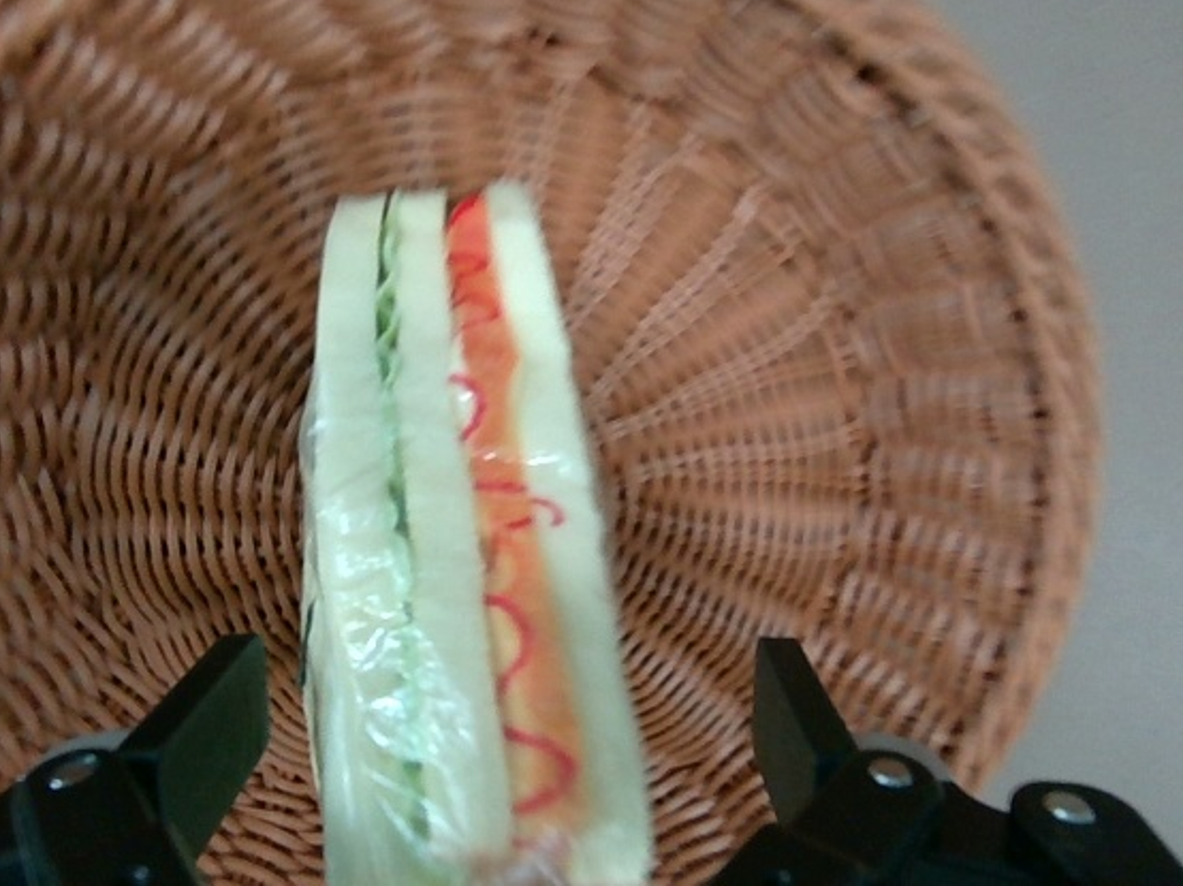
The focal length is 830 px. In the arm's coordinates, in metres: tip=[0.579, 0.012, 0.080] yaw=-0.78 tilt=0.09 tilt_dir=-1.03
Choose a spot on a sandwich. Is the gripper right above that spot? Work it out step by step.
Sandwich: at (460, 566)
Going straight down, the gripper lands at: (516, 649)
Error right in the image ≈ -0.009 m
Error up in the image ≈ 0.025 m
Image right, in the arm's axes = (cos(yaw), sin(yaw)) = (cos(-0.78), sin(-0.78)) = (0.711, -0.703)
Image up, in the arm's axes = (-sin(yaw), cos(yaw)) = (0.703, 0.711)
Move = error right · image right + error up · image up = -0.009 · (0.711, -0.703) + 0.025 · (0.703, 0.711) = (0.011, 0.024) m
New position = tip + move = (0.579, 0.012) + (0.011, 0.024) = (0.590, 0.036) m
Length of the move = √(0.011² + 0.024²) = 0.026 m
Lined up (within 0.02 m)? 0.026 ≥ 0.02, so no
